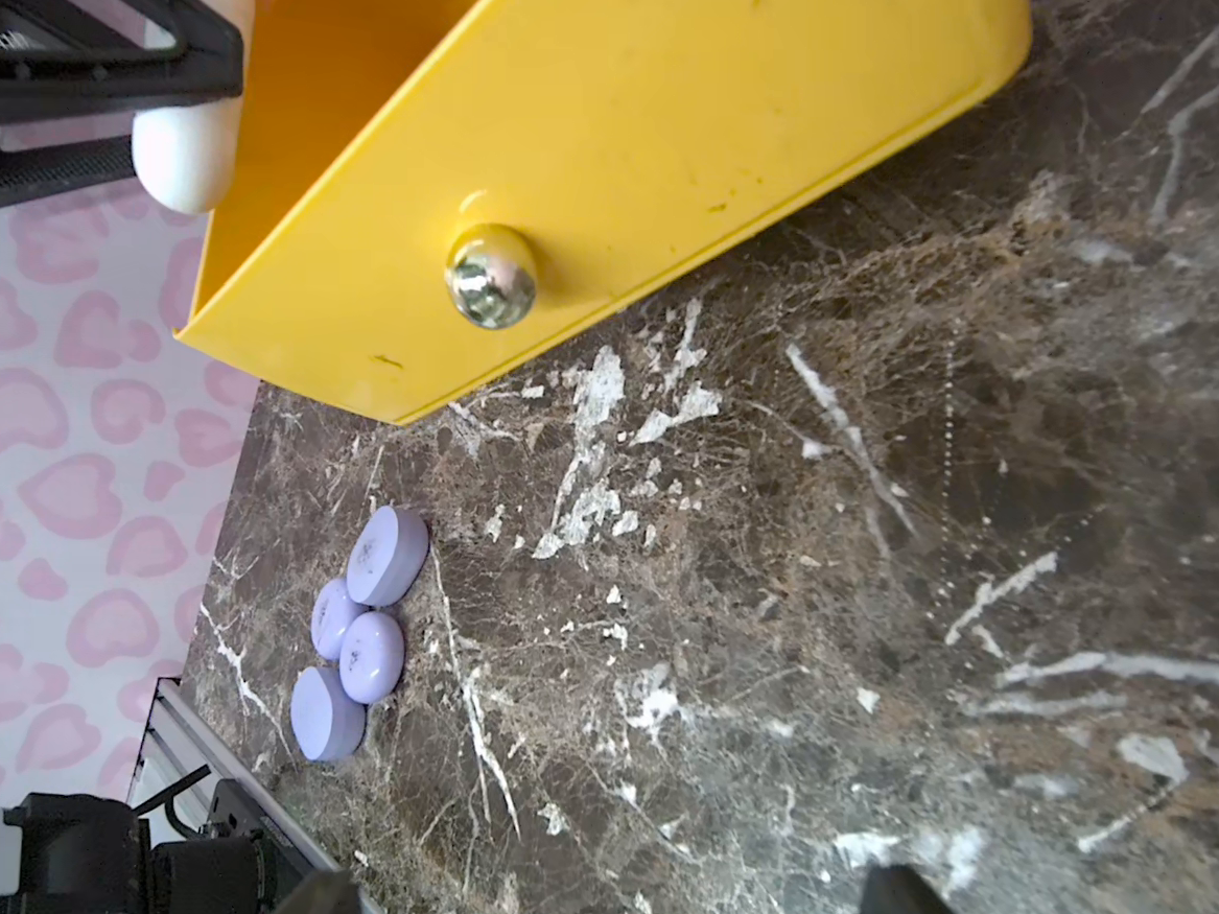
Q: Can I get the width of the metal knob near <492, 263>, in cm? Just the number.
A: 2
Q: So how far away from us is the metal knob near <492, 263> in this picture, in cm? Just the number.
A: 17
